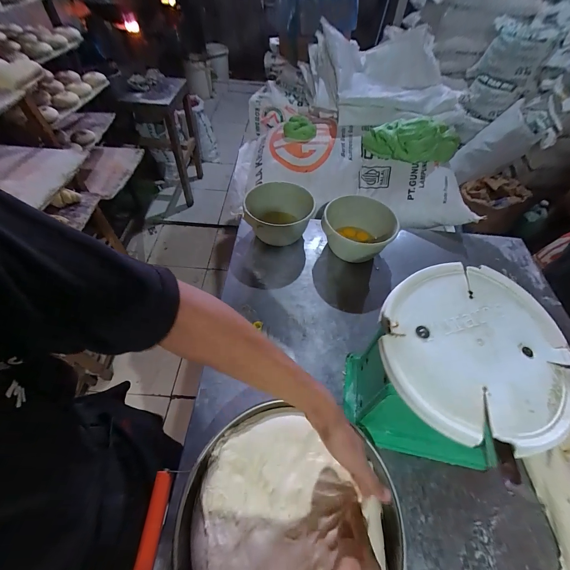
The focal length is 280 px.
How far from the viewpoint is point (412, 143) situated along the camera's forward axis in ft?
2.967

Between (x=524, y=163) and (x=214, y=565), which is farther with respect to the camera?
(x=524, y=163)

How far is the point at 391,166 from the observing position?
96.5 centimetres

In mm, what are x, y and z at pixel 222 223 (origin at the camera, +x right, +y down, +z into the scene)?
(-452, -445, 2030)

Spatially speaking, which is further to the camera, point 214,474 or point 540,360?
point 214,474

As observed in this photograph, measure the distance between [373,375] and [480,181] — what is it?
2.135 metres

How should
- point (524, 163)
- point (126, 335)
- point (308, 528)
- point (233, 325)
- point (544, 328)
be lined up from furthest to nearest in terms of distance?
point (524, 163)
point (308, 528)
point (544, 328)
point (233, 325)
point (126, 335)

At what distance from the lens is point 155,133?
1.998 meters

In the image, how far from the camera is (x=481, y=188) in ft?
6.516

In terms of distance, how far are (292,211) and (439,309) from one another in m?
0.584

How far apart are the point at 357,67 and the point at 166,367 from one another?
1.600 m

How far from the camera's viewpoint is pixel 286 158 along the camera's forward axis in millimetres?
950

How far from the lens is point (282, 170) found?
93.0 cm

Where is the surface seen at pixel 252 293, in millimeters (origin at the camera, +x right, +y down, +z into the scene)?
(-83, 22, 722)

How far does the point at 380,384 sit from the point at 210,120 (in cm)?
270.3

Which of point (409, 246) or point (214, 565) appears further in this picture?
point (409, 246)

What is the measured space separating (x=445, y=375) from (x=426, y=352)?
0.103 feet

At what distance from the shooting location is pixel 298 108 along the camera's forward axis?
48.16 inches

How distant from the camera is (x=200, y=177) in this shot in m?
2.406

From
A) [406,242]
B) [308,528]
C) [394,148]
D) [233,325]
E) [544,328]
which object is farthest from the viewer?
[394,148]

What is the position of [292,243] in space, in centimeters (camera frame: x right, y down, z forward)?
(2.0, -12.1, 80.9)

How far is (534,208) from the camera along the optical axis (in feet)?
6.400

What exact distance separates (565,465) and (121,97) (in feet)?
7.731
